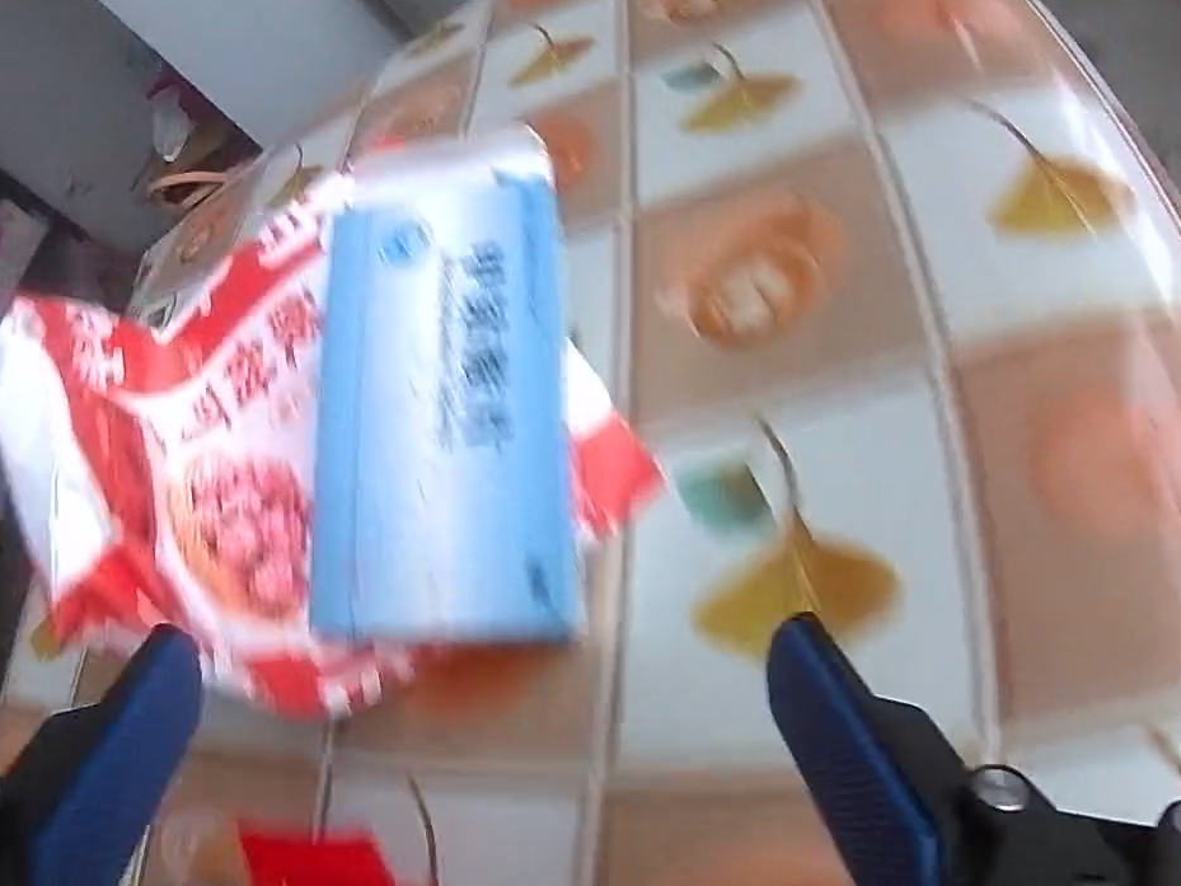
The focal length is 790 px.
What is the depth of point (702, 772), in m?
0.169
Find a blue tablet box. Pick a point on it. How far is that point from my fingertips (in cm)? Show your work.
Where the fingertips would meet: pixel (486, 635), depth ≈ 12.9 cm
Blue tablet box: pixel (440, 534), depth ≈ 19.9 cm
Ahead = object depth − fingertip depth = 19.9 − 12.9 = 7.0 cm
Right of the fingertips ≈ -1.1 cm
Down from the fingertips ≈ -0.7 cm
Total distance = √(ahead² + right² + down²) = √(7.0² + (-1.1)² + (-0.7)²) = 7.1 cm
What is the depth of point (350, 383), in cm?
22.0
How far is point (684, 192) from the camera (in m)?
0.275
